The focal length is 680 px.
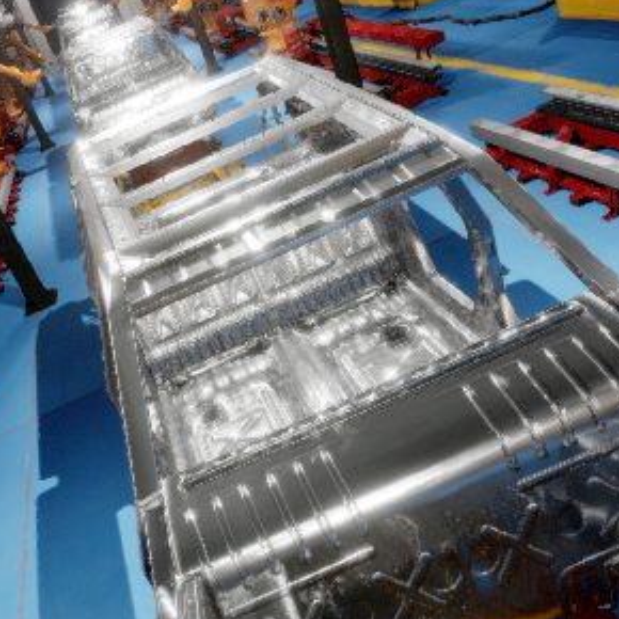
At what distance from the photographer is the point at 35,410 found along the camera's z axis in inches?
207

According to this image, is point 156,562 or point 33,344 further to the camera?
point 33,344

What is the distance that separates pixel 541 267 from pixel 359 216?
9.57 ft

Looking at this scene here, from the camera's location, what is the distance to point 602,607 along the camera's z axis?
8.13 feet

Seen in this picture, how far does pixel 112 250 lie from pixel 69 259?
5.76 metres

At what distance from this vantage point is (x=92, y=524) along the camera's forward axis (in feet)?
13.2

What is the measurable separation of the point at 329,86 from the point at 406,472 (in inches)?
83.9

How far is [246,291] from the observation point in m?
4.32

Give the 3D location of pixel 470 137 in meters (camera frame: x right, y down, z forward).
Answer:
(1.54, -1.72, 7.20)

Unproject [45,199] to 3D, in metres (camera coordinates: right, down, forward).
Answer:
(-4.29, -1.78, 10.45)

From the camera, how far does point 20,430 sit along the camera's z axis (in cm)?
508

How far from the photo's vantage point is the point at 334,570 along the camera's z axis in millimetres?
2037

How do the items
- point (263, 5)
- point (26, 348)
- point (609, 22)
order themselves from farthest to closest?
point (263, 5), point (609, 22), point (26, 348)

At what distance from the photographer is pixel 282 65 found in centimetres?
425

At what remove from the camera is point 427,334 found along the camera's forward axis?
4111 mm

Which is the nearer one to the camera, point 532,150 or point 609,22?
point 532,150

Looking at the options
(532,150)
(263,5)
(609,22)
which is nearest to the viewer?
(532,150)

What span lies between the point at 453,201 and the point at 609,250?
223cm

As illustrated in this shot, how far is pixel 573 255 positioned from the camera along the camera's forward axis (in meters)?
2.33

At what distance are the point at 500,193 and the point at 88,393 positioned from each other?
3.87m

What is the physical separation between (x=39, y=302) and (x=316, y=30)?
772 cm

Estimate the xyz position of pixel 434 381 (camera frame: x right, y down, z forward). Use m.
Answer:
(0.36, 0.22, 2.21)

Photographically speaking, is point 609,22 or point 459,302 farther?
point 609,22
